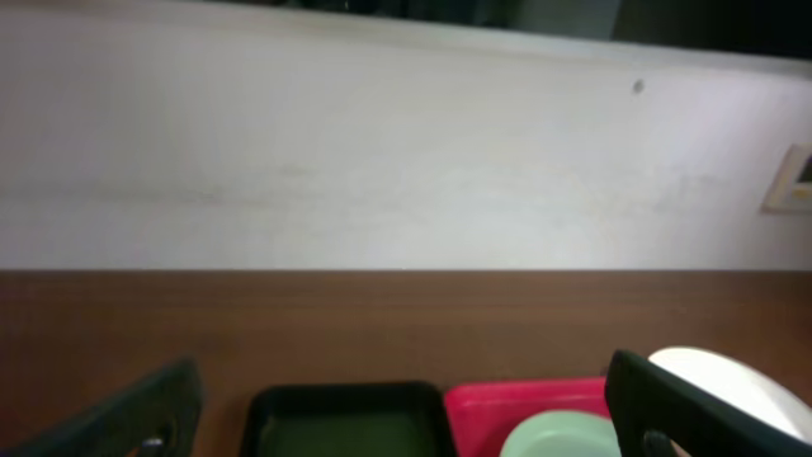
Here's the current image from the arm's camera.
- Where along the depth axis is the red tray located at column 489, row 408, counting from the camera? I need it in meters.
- 0.450 meters
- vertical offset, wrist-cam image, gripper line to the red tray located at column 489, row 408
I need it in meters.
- 0.302 meters down
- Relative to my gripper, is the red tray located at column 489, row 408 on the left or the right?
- right
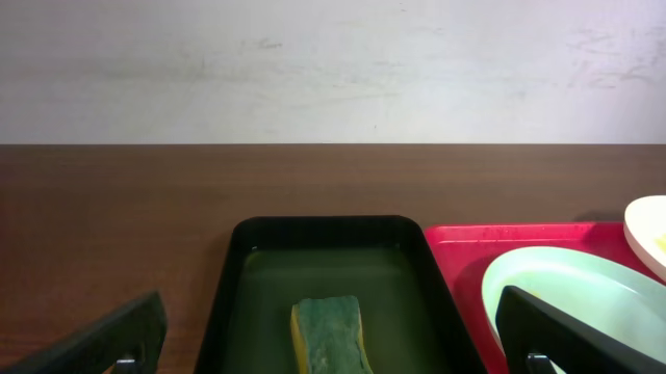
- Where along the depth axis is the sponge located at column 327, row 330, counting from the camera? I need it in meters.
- 0.250 meters
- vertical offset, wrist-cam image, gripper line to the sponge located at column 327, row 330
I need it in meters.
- 0.133 meters down
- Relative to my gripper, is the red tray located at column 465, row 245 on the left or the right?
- right
